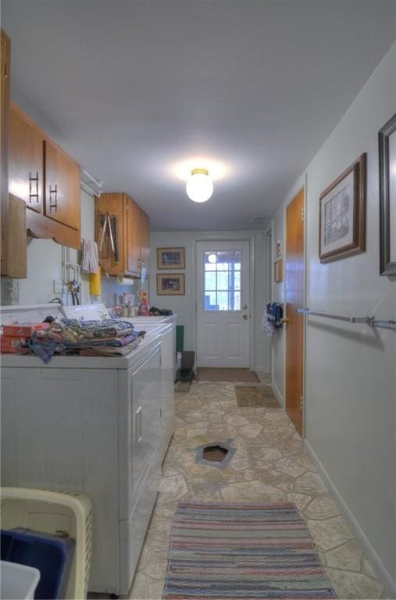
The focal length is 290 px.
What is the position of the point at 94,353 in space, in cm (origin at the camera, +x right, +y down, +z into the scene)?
(-42, 21, 116)

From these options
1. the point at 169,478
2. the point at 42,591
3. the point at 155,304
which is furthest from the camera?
the point at 155,304

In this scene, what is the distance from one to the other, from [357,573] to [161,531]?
920mm

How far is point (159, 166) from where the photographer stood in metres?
2.22

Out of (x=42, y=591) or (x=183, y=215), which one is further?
(x=183, y=215)

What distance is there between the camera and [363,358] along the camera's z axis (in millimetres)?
1394

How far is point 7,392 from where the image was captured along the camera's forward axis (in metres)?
1.15

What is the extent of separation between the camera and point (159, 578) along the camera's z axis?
125cm

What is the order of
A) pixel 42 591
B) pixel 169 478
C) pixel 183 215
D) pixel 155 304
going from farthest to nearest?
1. pixel 155 304
2. pixel 183 215
3. pixel 169 478
4. pixel 42 591

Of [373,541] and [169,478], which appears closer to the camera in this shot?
[373,541]

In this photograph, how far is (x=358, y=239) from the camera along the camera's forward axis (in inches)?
55.9

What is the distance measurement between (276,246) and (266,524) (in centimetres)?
283

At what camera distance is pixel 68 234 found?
1.82 m

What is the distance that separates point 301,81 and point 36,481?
2.08m

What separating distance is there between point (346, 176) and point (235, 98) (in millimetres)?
714

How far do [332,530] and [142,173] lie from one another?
8.74 feet

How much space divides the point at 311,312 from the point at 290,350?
0.90 metres

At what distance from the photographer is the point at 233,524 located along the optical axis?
1553mm

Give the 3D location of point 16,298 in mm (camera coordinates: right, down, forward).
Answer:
(-1043, -7, 1666)

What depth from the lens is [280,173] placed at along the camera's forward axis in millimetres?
2420

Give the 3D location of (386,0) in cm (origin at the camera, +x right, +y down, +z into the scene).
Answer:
(63, -101, 97)

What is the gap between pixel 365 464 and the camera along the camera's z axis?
137cm
